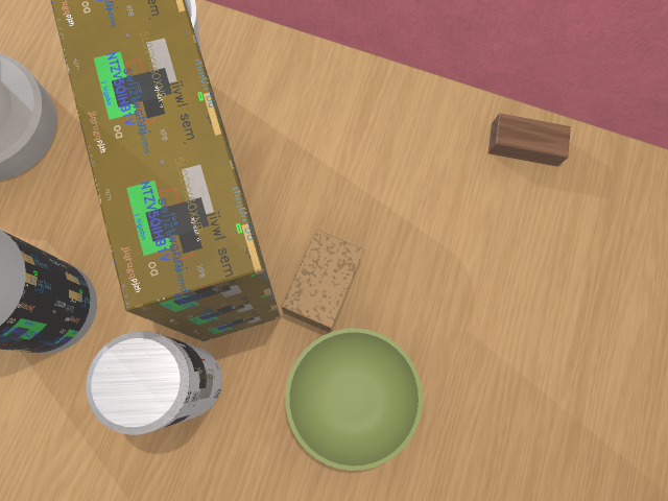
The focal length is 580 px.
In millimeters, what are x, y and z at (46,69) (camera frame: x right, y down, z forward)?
(-237, -149, 481)

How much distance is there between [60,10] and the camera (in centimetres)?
27.6

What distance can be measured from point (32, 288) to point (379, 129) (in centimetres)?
28.6

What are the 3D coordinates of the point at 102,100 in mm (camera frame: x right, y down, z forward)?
(-106, -69, 267)

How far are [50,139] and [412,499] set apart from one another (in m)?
0.391

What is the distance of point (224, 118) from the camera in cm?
47.9

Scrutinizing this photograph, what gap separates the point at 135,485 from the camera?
41.4cm

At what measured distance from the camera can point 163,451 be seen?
16.52 inches

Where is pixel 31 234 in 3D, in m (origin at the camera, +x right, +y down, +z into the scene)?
(-0.233, -0.013, 0.450)

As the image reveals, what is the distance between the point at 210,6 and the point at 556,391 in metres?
0.428

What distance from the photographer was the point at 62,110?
0.474 metres

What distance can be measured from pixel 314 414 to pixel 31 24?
1.303ft

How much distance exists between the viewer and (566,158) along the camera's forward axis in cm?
46.6

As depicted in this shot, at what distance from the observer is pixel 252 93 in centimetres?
48.5

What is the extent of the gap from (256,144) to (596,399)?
1.103ft

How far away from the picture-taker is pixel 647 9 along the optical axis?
2.529 ft

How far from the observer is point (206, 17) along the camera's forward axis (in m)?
0.499
